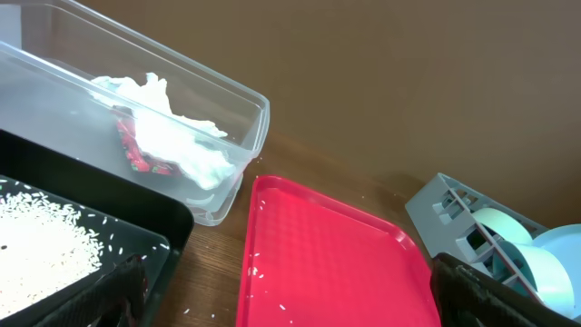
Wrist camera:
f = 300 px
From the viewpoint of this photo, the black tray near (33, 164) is 0.25 m away.
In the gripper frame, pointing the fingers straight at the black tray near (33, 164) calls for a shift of 0.22 m to the left and 0.04 m down.
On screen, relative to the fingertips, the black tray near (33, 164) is higher.
